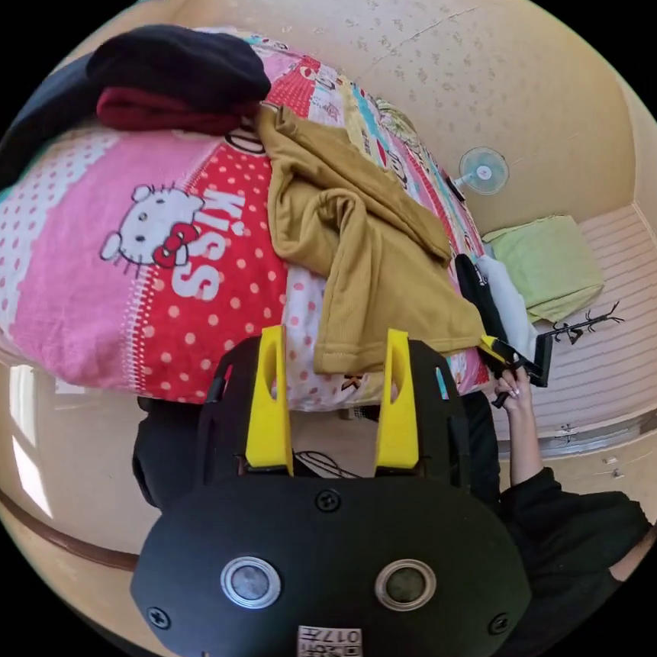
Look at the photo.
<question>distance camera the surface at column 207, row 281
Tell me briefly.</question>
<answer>It's 6.2 inches away.</answer>
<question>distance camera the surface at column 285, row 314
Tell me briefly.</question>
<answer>It's 7.9 inches away.</answer>
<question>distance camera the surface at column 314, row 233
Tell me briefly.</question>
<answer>It's 8.5 inches away.</answer>
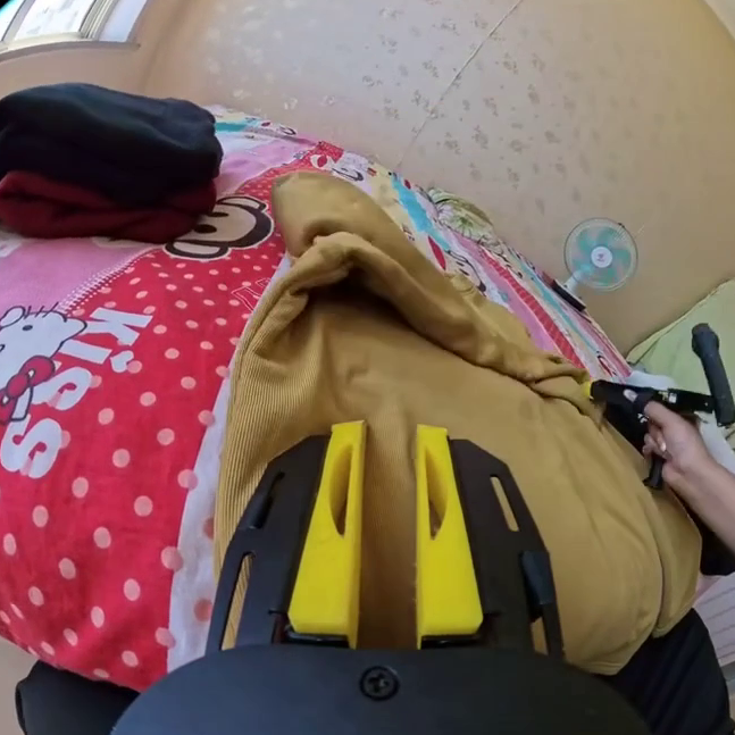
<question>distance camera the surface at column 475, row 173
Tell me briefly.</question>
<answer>It's 58.9 inches away.</answer>
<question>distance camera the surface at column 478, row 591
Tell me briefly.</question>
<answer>It's 2.3 inches away.</answer>
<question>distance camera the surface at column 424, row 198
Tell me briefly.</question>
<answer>It's 55.3 inches away.</answer>
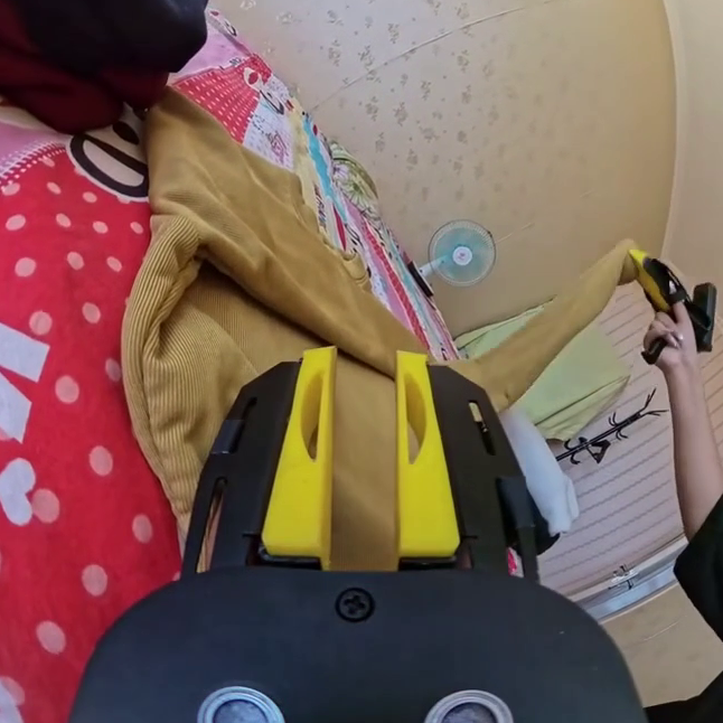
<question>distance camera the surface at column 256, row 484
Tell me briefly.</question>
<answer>It's 2.9 inches away.</answer>
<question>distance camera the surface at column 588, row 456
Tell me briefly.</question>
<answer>It's 84.8 inches away.</answer>
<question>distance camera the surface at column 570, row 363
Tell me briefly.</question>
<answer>It's 90.3 inches away.</answer>
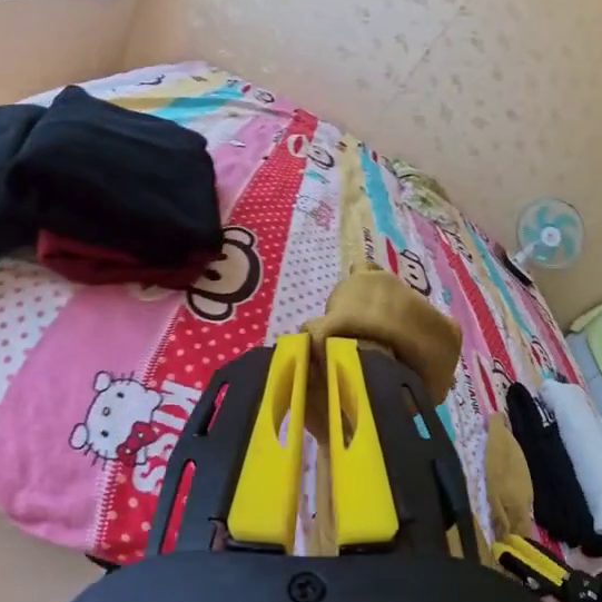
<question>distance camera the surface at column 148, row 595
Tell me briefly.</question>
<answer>It's 1.5 inches away.</answer>
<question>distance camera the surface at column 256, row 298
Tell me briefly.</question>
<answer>It's 19.0 inches away.</answer>
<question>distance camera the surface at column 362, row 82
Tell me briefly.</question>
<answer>It's 55.9 inches away.</answer>
